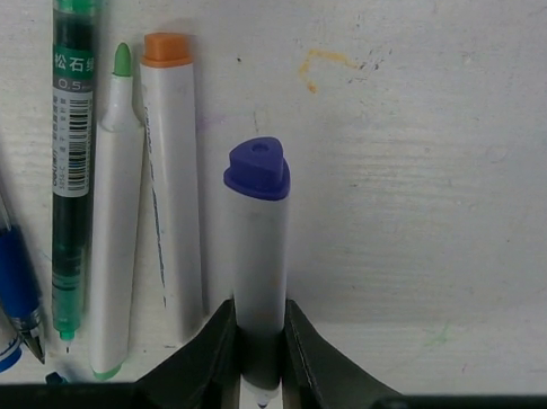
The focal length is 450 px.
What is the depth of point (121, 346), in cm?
15.1
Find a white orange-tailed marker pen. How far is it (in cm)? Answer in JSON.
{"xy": [166, 69], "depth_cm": 10.8}
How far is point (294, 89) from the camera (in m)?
0.116
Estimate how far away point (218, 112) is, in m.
0.119
